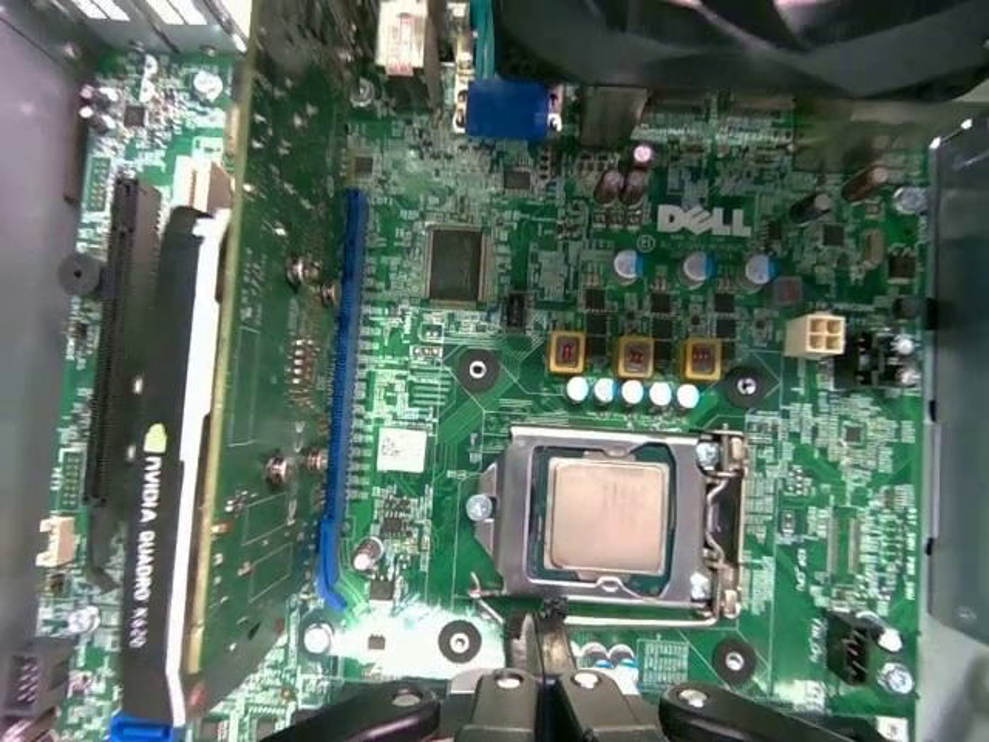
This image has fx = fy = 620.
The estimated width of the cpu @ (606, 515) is 0.03 m.
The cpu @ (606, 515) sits 0.16 m from the camera.
